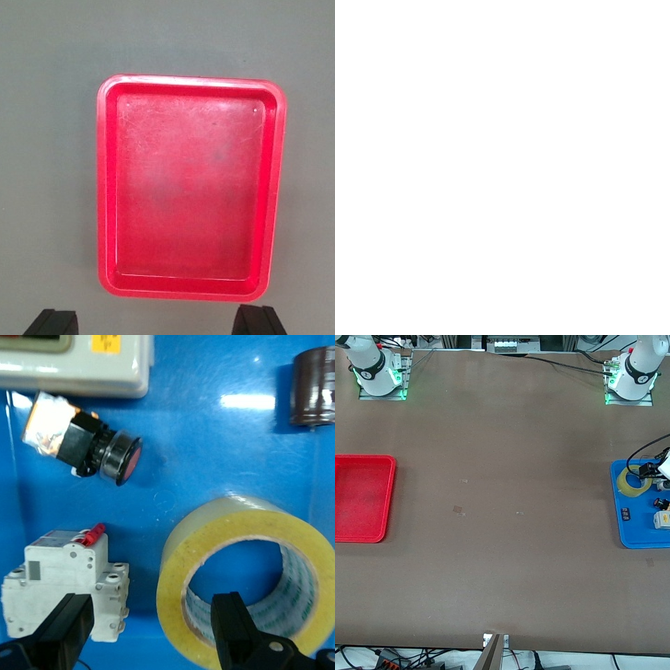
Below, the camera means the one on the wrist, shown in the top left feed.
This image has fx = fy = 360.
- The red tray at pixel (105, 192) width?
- 267 millimeters.
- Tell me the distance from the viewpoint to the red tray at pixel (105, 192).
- 531 millimeters.
